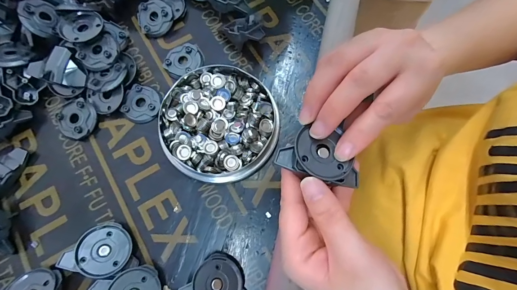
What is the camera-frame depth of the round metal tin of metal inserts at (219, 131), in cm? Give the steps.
Opposite edges: (158, 124), (280, 124)
Physical size across the view: about 12.3 cm
Size in the image = 280 - 158 = 122 px
Focal length: about 270 px
Depth = focal length * physical size / size in the image = 270 * 12.3 / 122 = 27.2 cm
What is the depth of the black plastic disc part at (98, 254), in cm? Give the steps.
Opposite edges: (73, 272), (121, 225)
Physical size across the view: about 5.9 cm
Size in the image = sqrt((121 - 73)^2 + (272 - 225)^2) = 67 px
Depth = focal length * physical size / size in the image = 270 * 5.9 / 67 = 23.8 cm
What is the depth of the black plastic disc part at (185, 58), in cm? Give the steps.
Opposite edges: (164, 68), (200, 50)
Physical size across the view: about 4.5 cm
Size in the image = sqrt((200 - 164)^2 + (68 - 50)^2) = 40 px
Depth = focal length * physical size / size in the image = 270 * 4.5 / 40 = 30.4 cm
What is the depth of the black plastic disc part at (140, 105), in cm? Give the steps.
Opposite edges: (149, 86), (134, 122)
Physical size across the view: about 4.1 cm
Size in the image = sqrt((149 - 134)^2 + (122 - 86)^2) = 39 px
Depth = focal length * physical size / size in the image = 270 * 4.1 / 39 = 28.4 cm
